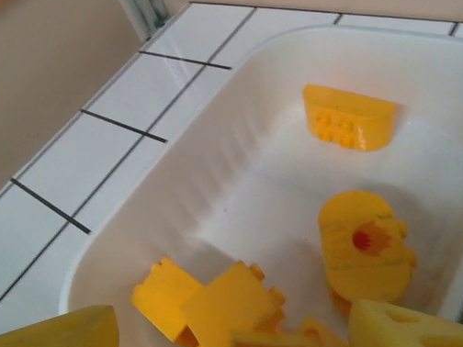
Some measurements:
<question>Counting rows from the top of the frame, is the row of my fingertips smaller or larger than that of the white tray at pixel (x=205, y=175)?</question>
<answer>larger</answer>
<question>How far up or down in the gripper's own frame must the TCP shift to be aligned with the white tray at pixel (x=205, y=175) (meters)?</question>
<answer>down 0.029 m</answer>
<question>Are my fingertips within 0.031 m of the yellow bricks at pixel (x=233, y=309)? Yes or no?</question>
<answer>no</answer>
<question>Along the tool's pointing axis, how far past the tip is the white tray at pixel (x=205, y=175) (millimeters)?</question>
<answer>155 mm</answer>
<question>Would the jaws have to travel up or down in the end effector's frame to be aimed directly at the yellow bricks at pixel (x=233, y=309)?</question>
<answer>down</answer>
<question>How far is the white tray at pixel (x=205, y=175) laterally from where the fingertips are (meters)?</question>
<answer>left 0.014 m</answer>
